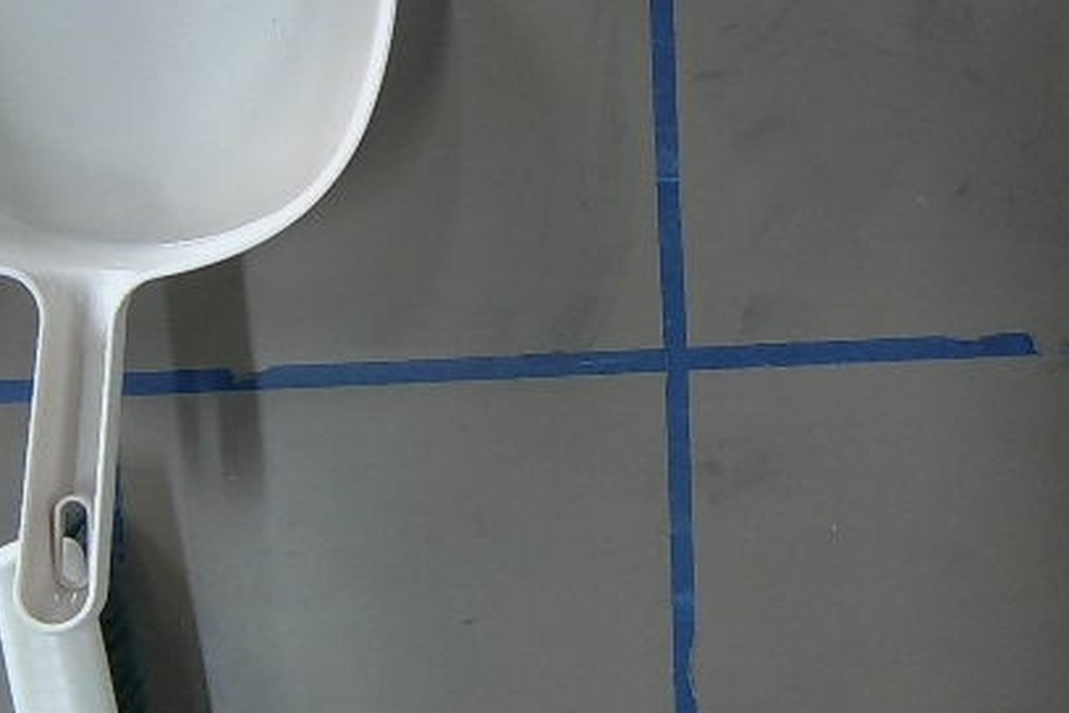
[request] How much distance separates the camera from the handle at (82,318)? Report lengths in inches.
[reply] 17.7
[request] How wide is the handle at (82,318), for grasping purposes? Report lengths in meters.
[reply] 0.033
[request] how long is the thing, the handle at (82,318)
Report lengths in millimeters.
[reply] 125
